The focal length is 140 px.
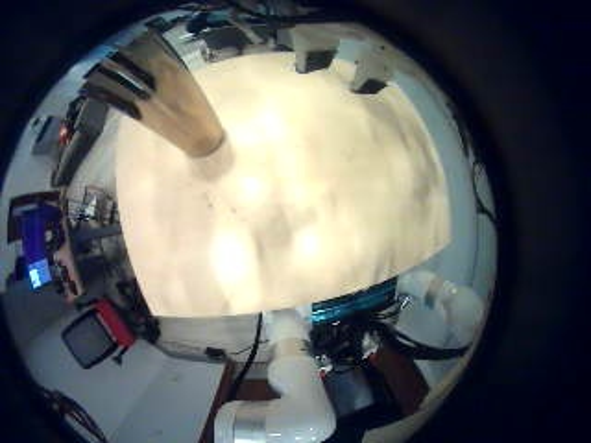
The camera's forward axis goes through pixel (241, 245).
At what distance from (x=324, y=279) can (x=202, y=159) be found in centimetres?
38.1

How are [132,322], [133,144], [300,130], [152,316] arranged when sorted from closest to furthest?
1. [300,130]
2. [133,144]
3. [132,322]
4. [152,316]

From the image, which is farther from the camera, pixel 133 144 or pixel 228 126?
pixel 133 144

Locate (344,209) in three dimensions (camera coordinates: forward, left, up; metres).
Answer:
(0.245, -0.212, 0.076)

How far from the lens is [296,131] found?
0.23 m

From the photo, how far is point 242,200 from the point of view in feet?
0.90

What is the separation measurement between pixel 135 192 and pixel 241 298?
39.7cm

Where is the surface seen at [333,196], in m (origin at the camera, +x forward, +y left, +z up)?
(0.245, -0.185, 0.102)

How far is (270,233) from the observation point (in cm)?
27.7

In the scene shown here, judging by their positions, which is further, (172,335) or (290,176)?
(172,335)

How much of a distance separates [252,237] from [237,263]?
6.5 cm

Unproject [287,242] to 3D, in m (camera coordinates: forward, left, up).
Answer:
(0.276, -0.089, 0.006)

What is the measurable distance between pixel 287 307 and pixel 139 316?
5.170ft

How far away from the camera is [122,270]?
4.054 ft

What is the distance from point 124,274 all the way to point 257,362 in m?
1.80

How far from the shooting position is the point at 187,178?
0.916 feet

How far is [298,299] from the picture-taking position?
0.29 meters

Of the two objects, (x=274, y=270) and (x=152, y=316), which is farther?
(x=152, y=316)

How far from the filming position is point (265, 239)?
0.28 meters

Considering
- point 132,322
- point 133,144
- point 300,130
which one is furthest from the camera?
point 132,322

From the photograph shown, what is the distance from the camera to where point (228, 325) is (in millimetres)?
1167

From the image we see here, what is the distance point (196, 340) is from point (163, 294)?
51.44 inches

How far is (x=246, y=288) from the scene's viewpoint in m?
0.31
